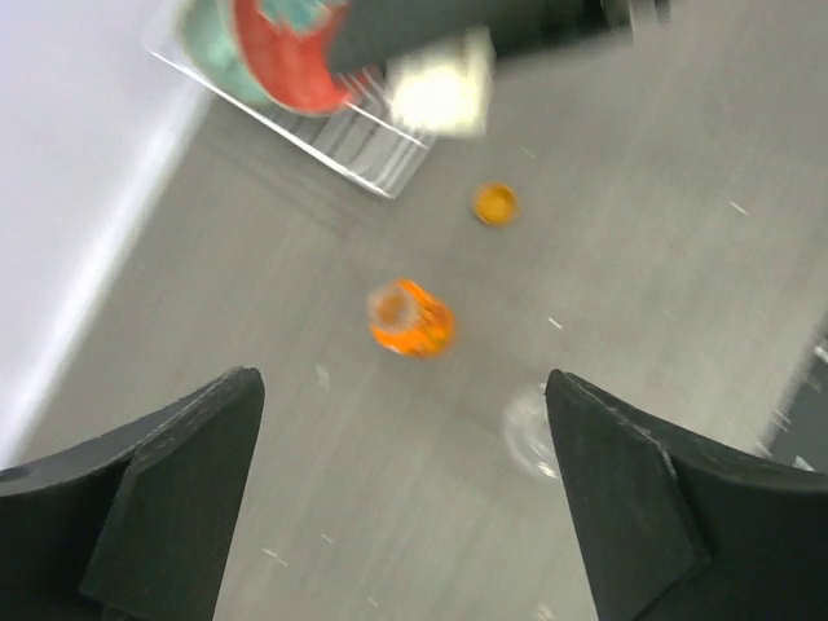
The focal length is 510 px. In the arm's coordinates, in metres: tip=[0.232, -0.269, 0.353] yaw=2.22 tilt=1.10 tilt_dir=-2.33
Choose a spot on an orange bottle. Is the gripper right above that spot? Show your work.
Orange bottle: pixel (412, 324)
Going straight down, the gripper lands at: (517, 401)
Error right in the image ≈ -0.072 m
Error up in the image ≈ 0.059 m
Image right, in the arm's axes = (cos(yaw), sin(yaw)) = (cos(2.22), sin(2.22)) = (-0.605, 0.797)
Image up, in the arm's axes = (-sin(yaw), cos(yaw)) = (-0.797, -0.605)
Move = error right × image right + error up × image up = -0.072 × (-0.605, 0.797) + 0.059 × (-0.797, -0.605) = (-0.003, -0.093) m
New position = tip + move = (0.232, -0.269) + (-0.003, -0.093) = (0.229, -0.362) m
Distance to move = √((-0.003)² + (-0.093)²) = 0.093 m
Lined up (within 0.02 m)? 0.093 ≥ 0.02, so no
